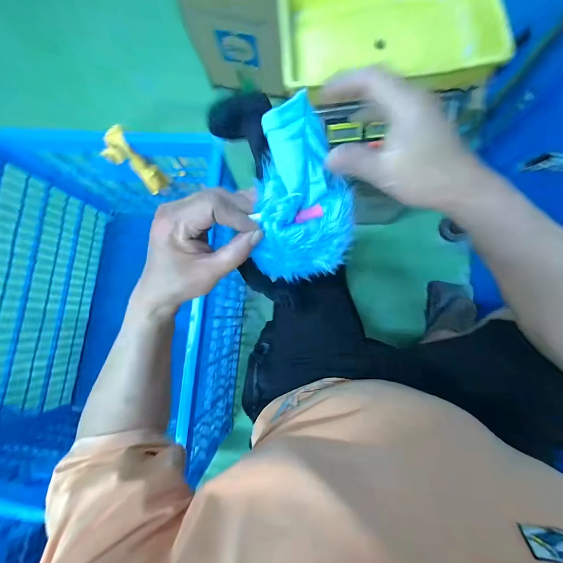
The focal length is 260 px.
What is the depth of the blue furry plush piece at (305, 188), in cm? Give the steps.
Endpoints: (303, 89), (302, 280)
Real span ≈ 18.7 cm
Span in the image = √((303 − 302)² + (280 − 89)²) = 191 px
Depth = focal length × real span ÷ span in the image = 260 × 18.7 ÷ 191 = 25.5 cm
